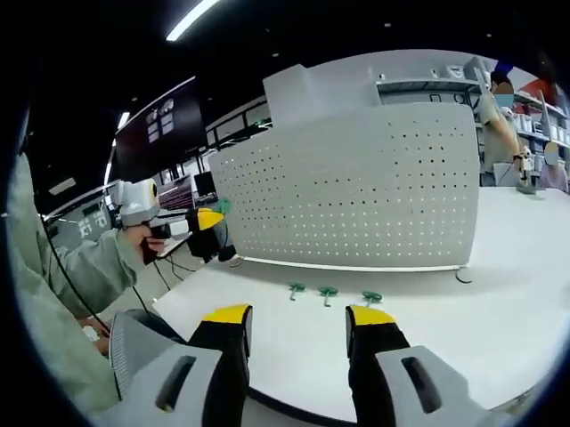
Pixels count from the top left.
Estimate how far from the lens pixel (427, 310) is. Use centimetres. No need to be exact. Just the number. 26
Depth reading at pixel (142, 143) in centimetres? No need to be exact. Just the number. 60
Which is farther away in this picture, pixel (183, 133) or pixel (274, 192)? pixel (183, 133)
